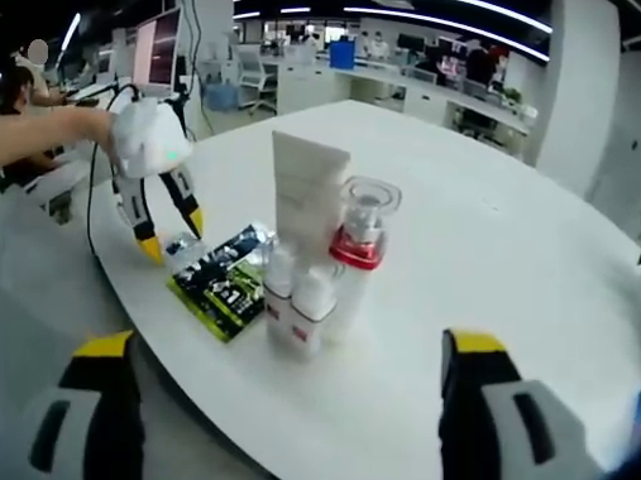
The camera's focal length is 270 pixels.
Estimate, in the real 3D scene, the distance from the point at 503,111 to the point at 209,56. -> About 426.5 centimeters.
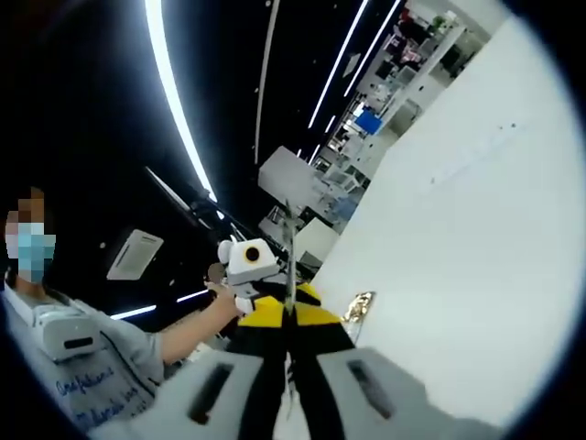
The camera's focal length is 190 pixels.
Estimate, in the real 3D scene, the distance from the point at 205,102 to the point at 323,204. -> About 334.9 centimeters.
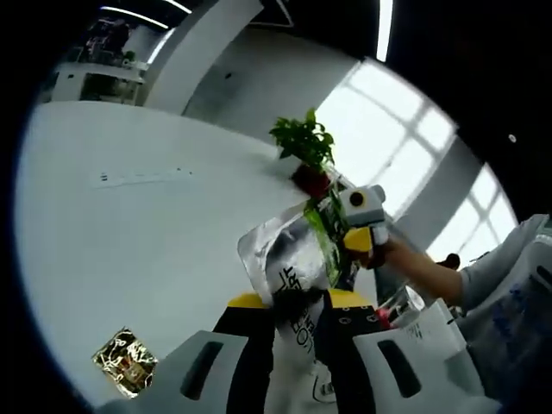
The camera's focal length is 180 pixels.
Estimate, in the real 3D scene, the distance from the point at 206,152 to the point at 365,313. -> About 65.5 centimeters.
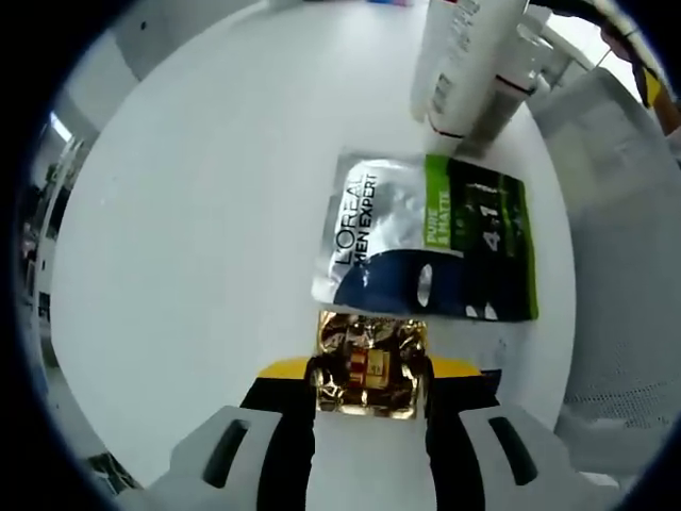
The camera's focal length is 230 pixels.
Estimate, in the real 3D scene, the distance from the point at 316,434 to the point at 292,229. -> About 13.7 centimeters.
